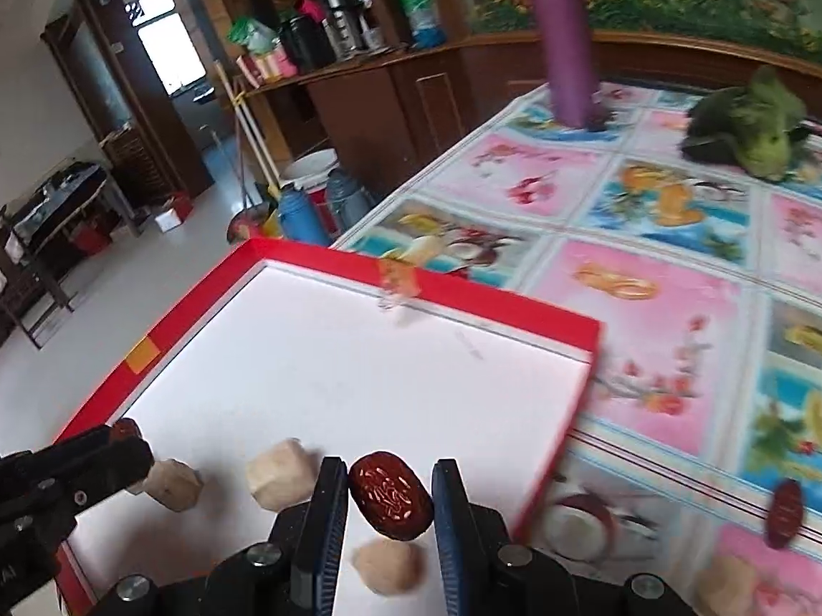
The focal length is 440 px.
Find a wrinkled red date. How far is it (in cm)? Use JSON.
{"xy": [392, 500], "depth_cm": 10.9}
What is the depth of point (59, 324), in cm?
254.2
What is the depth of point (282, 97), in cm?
177.3
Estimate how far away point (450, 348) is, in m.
0.24
